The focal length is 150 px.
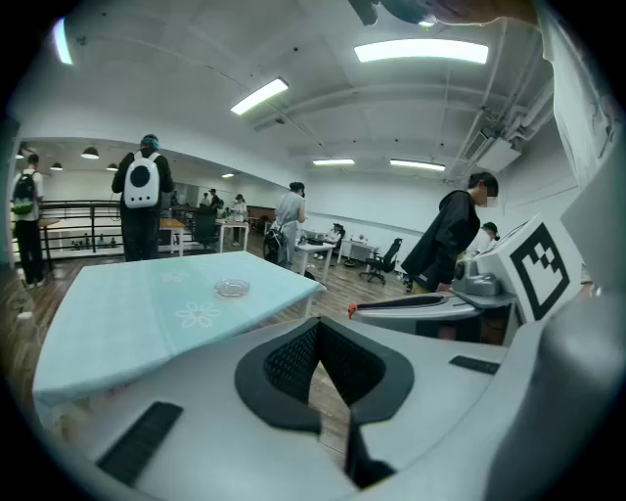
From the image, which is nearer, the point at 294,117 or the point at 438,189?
the point at 294,117

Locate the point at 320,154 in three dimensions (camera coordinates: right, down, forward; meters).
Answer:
(0.175, -2.844, 3.995)

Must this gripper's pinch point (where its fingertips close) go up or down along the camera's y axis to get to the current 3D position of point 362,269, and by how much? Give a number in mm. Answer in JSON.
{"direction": "down", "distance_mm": 514}

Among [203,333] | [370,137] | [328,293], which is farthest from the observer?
[370,137]

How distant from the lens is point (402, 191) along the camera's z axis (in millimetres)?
3868

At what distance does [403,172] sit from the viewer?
3681 millimetres

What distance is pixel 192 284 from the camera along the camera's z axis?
22.46 inches

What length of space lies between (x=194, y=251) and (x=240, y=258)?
2.41m

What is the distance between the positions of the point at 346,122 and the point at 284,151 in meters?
2.32

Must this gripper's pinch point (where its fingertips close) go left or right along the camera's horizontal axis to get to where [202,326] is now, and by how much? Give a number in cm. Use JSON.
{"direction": "left", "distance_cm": 37.3}

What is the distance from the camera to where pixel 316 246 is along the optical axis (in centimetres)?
222.0

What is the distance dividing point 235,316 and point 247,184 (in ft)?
19.55

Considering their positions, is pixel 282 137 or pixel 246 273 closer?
pixel 246 273

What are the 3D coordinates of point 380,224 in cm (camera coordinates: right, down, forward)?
(201.6, -72.4, 422.1)

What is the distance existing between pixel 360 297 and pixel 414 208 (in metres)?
3.27

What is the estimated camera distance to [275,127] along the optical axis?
3.00 metres

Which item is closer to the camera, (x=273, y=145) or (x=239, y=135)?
(x=239, y=135)

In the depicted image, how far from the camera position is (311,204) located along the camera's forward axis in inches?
200.84

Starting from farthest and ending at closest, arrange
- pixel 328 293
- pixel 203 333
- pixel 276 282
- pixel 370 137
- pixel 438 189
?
pixel 438 189 > pixel 370 137 > pixel 328 293 > pixel 276 282 > pixel 203 333

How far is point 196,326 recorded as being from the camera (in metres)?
0.37

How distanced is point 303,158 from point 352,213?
241.4 cm

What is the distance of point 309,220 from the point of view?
204.48 inches

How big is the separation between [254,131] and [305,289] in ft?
13.55

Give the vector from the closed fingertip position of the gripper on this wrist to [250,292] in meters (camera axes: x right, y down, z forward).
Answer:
(-0.316, 0.159, 0.556)

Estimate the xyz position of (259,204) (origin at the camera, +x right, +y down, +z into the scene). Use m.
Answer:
(-2.108, -1.710, 5.348)

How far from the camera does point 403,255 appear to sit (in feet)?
13.08

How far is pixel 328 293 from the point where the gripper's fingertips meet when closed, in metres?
2.30
